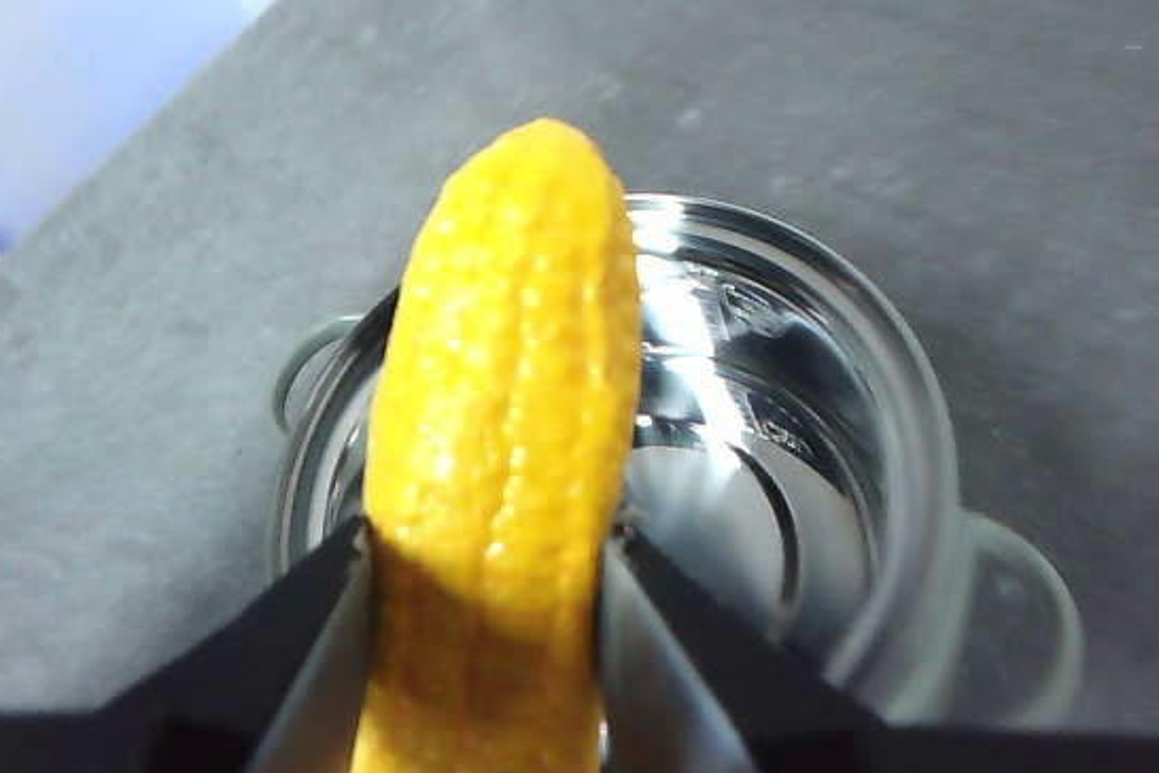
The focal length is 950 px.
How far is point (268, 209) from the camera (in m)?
0.678
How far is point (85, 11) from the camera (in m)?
1.188
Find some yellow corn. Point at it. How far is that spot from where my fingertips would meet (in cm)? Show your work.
Where the fingertips would meet: pixel (495, 538), depth ≈ 13.4 cm
Yellow corn: pixel (510, 376), depth ≈ 11.5 cm
Ahead = object depth − fingertip depth = 11.5 − 13.4 = -1.9 cm
Right of the fingertips ≈ 0.2 cm
Down from the fingertips ≈ -2.3 cm
Distance = √(ahead² + right² + down²) = √((-1.9)² + 0.2² + (-2.3)²) = 3.0 cm
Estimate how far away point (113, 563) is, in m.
0.550
